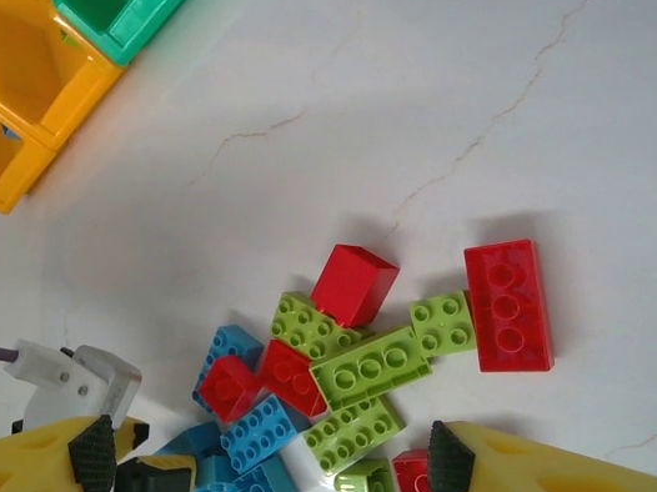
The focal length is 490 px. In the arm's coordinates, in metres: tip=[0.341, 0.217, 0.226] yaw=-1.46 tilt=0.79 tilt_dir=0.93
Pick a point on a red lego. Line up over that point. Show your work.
Red lego: at (507, 297)
Spot straight below the gripper: (494, 347)
Gap right in the image ≈ 0.006 m
Gap up in the image ≈ 0.025 m
Image right, in the arm's axes = (cos(yaw), sin(yaw)) = (cos(-1.46), sin(-1.46)) = (0.111, -0.994)
Image up, in the arm's axes = (-sin(yaw), cos(yaw)) = (0.994, 0.111)
Move = gap right × image right + gap up × image up = 0.006 × (0.111, -0.994) + 0.025 × (0.994, 0.111) = (0.026, -0.003) m
New position = tip + move = (0.341, 0.217) + (0.026, -0.003) = (0.367, 0.214) m
Distance to move = √(0.026² + (-0.003)²) = 0.026 m
Lined up already (within 0.02 m)? 0.026 ≥ 0.02, so no
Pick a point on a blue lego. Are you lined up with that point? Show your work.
Blue lego: at (271, 425)
Spot straight below the gripper: (494, 347)
Gap right in the image ≈ -0.142 m
Gap up in the image ≈ -0.065 m
Image right, in the arm's axes = (cos(yaw), sin(yaw)) = (cos(-1.46), sin(-1.46)) = (0.111, -0.994)
Image up, in the arm's axes = (-sin(yaw), cos(yaw)) = (0.994, 0.111)
Move = gap right × image right + gap up × image up = -0.142 × (0.111, -0.994) + (-0.065) × (0.994, 0.111) = (-0.080, 0.134) m
New position = tip + move = (0.341, 0.217) + (-0.080, 0.134) = (0.261, 0.351) m
Distance to move = √((-0.080)² + 0.134²) = 0.156 m
Lined up (within 0.02 m)? 0.156 ≥ 0.02, so no
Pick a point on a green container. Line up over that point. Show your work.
Green container: at (119, 16)
Spot straight below the gripper: (494, 347)
Gap right in the image ≈ -0.274 m
Gap up in the image ≈ 0.249 m
Image right, in the arm's axes = (cos(yaw), sin(yaw)) = (cos(-1.46), sin(-1.46)) = (0.111, -0.994)
Image up, in the arm's axes = (-sin(yaw), cos(yaw)) = (0.994, 0.111)
Move = gap right × image right + gap up × image up = -0.274 × (0.111, -0.994) + 0.249 × (0.994, 0.111) = (0.217, 0.300) m
New position = tip + move = (0.341, 0.217) + (0.217, 0.300) = (0.558, 0.517) m
Distance to move = √(0.217² + 0.300²) = 0.370 m
Lined up already (within 0.02 m)? 0.370 ≥ 0.02, so no
